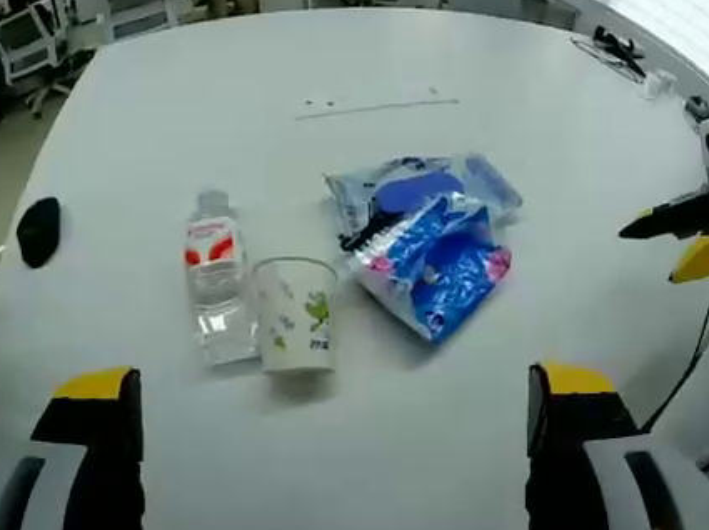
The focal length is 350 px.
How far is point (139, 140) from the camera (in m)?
0.463
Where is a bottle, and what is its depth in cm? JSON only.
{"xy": [216, 260], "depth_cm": 26.9}
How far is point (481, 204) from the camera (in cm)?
32.2
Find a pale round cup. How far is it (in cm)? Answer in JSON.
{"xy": [294, 285], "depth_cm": 24.9}
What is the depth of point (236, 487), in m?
0.198
